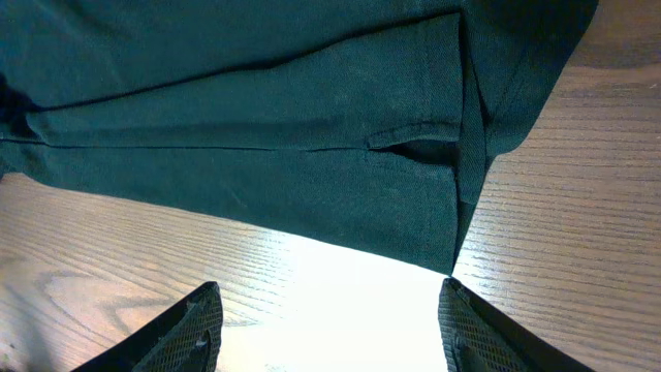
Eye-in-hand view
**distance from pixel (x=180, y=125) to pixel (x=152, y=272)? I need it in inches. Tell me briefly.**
The vector from pixel (x=180, y=125) to pixel (x=152, y=272) has a length of 5.8 in.

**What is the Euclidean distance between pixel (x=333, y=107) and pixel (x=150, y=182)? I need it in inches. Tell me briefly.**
The estimated distance from pixel (x=150, y=182) to pixel (x=333, y=107) is 6.7 in.

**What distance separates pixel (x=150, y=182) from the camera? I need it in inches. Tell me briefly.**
From where the picture was taken, pixel (x=150, y=182) is about 10.7 in away.

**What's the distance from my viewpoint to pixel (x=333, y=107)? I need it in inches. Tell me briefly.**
Along the camera's viewing axis, pixel (x=333, y=107) is 7.9 in out.

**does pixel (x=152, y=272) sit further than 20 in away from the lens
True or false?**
False.

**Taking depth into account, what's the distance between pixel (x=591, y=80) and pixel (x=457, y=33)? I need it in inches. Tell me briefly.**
The real-world distance between pixel (x=591, y=80) and pixel (x=457, y=33) is approximately 2.6 in.

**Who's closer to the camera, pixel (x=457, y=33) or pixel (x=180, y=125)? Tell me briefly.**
Of the two, pixel (x=457, y=33) and pixel (x=180, y=125), the one nearest the camera is pixel (x=457, y=33).

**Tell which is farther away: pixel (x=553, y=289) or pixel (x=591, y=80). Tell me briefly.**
Comparing how far pixel (x=553, y=289) and pixel (x=591, y=80) are from the camera, the farther is pixel (x=553, y=289).

